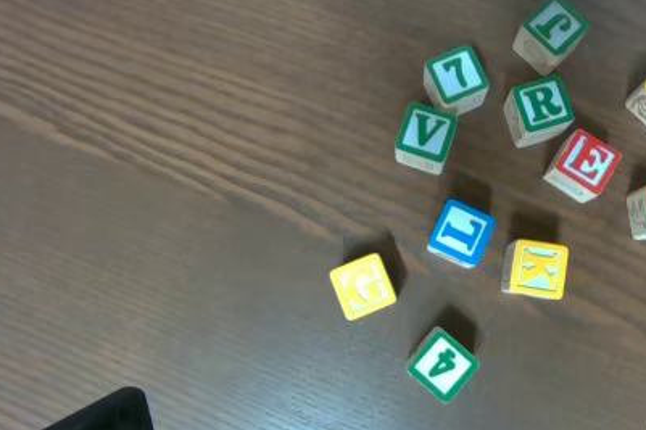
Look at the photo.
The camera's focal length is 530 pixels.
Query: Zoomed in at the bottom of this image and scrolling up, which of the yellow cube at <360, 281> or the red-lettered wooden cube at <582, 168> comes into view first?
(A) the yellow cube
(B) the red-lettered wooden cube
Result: A
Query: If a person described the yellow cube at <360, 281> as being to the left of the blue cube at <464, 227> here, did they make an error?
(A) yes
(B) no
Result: B
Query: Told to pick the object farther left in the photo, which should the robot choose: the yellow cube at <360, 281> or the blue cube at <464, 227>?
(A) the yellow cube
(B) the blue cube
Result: A
